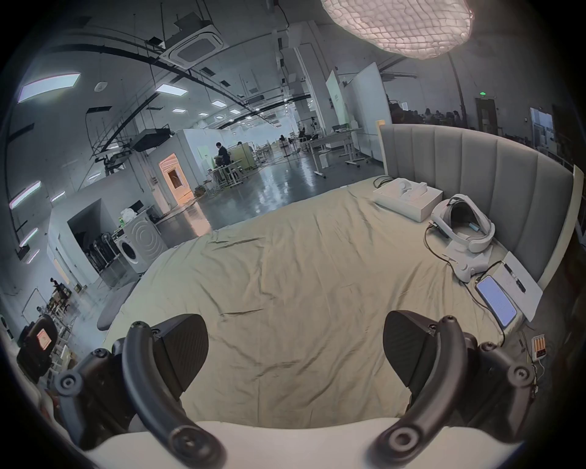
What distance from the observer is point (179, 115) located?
507.5 cm

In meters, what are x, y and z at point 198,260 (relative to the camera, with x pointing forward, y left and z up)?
(0.878, 0.529, -0.145)

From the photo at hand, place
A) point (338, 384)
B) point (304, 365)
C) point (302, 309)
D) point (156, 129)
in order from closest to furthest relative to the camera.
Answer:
point (338, 384) → point (304, 365) → point (302, 309) → point (156, 129)

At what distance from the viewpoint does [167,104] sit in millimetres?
4250

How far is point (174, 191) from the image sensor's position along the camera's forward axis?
6.242 m

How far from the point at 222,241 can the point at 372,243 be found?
31.72 inches

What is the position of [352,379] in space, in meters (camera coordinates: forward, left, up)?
(0.260, -0.120, -0.294)

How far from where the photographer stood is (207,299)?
1.943 feet

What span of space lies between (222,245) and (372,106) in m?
3.142

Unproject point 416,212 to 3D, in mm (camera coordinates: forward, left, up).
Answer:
(571, -485, 89)

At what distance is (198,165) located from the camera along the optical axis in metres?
5.866

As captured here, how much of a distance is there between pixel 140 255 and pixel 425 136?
3279mm

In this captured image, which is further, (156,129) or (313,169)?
(156,129)

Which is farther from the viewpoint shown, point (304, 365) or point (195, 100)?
point (195, 100)

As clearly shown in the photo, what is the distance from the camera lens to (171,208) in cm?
641.0

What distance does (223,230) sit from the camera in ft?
3.708

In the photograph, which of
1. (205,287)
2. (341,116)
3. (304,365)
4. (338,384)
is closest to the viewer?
(338,384)

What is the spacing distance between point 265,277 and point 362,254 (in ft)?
1.147

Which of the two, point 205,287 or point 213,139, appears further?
point 213,139

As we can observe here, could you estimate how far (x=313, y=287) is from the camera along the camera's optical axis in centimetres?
50.8

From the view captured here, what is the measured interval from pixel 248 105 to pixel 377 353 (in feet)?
26.880

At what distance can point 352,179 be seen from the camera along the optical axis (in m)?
2.537

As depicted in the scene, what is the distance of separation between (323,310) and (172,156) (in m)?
8.157
